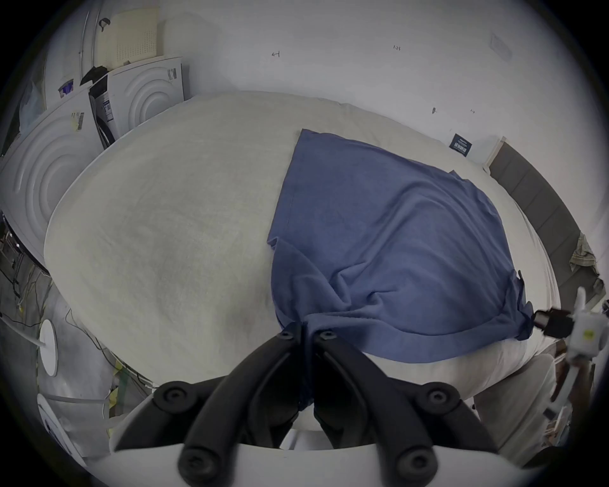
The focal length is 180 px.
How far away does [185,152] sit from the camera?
294 mm

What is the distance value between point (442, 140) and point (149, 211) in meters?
1.466

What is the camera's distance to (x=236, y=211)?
0.732 ft

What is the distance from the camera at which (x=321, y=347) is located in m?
0.078

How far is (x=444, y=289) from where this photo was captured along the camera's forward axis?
0.188m

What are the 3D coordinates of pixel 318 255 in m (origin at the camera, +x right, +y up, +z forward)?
(0.015, -0.012, 0.193)

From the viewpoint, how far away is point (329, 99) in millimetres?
830

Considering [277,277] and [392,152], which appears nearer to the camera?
[277,277]

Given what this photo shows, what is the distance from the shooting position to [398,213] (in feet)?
0.813

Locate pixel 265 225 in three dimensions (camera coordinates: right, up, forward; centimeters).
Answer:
(-4.9, 2.2, 21.6)

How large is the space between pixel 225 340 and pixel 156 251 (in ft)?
0.447

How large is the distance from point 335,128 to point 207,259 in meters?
0.478

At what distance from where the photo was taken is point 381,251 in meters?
0.206

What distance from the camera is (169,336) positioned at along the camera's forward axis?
12.6cm

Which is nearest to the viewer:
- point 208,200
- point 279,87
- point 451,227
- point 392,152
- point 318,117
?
point 208,200

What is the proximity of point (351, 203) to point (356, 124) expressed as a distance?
18.38 inches

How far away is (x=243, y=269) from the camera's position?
0.180 metres

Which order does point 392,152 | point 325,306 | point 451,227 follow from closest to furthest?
1. point 325,306
2. point 451,227
3. point 392,152

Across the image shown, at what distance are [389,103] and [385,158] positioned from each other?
81.0 cm

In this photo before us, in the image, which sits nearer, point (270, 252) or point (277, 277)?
point (277, 277)

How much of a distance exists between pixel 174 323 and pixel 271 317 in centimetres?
9.8

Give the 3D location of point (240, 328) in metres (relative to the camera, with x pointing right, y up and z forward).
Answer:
(-0.058, -0.077, 0.147)

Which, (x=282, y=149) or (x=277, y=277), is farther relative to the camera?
(x=282, y=149)
